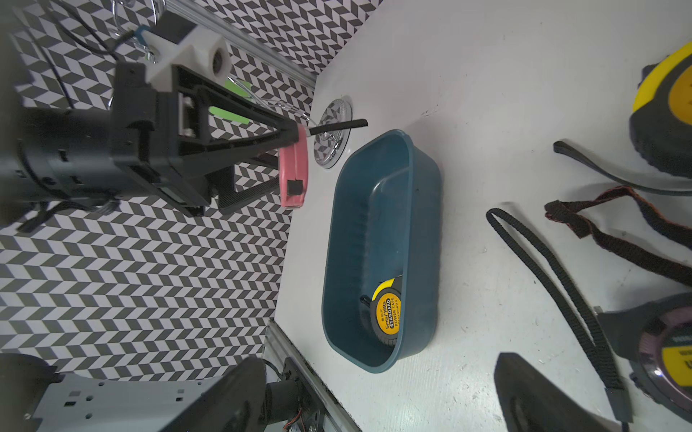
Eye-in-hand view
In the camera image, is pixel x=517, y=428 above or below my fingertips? below
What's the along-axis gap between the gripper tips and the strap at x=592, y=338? 4.6 cm
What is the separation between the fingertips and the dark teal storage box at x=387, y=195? 26.7 cm
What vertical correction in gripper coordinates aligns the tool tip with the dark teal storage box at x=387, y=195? down: 3.1 cm
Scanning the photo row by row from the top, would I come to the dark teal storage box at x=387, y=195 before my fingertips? yes
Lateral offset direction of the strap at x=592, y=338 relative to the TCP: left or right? right
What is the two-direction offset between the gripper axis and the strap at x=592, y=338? right: 14.6 cm, down: 4.1 cm
